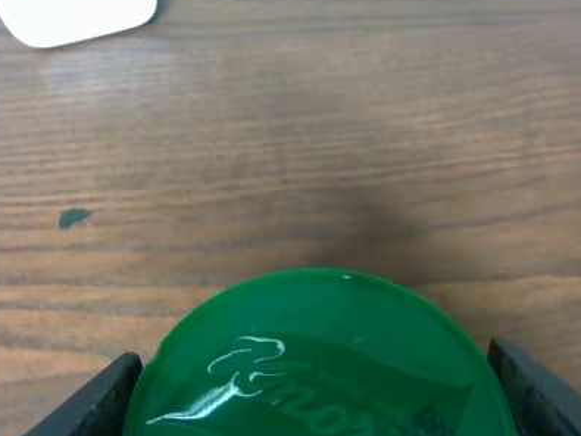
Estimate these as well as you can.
Tell me how far into the scene the spot at pixel (x=37, y=87) sits, measured from the camera. I need it in centimetres. Tell me briefly. 28.5 cm, roughly.
How far back from the lens is the spot at pixel (x=224, y=311) in centimetres? Tell me briefly. Roughly 7.7 cm from the viewpoint.
Next: the spot at pixel (x=368, y=402) or the spot at pixel (x=13, y=186), which is closer to the camera? Tell me briefly. the spot at pixel (x=368, y=402)
Order the spot at pixel (x=61, y=314) and the spot at pixel (x=287, y=180) by distance to the camera: which is closest? Tell me briefly. the spot at pixel (x=61, y=314)
